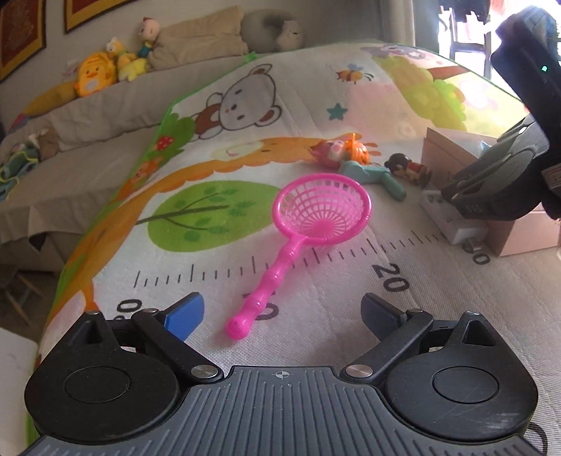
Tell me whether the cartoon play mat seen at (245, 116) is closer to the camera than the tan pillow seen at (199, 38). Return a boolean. true
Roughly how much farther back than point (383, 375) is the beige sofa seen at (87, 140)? 1001 mm
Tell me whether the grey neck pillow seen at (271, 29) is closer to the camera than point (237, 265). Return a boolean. false
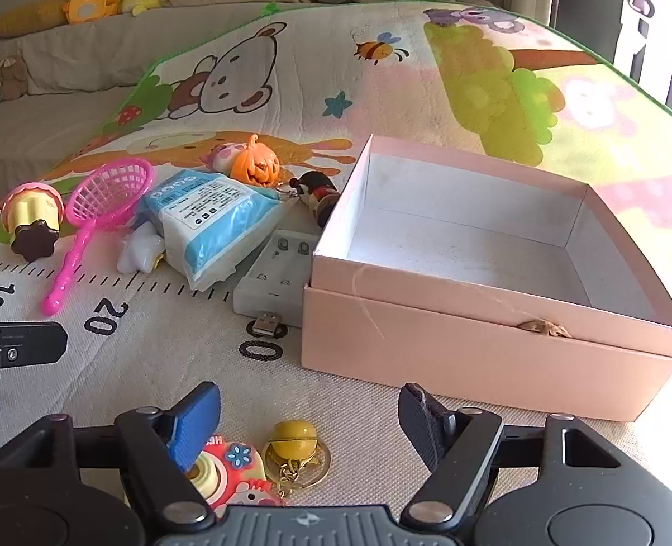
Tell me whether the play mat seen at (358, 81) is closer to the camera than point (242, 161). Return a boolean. false
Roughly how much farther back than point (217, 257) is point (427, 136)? 248 mm
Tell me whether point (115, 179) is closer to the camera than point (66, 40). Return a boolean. true
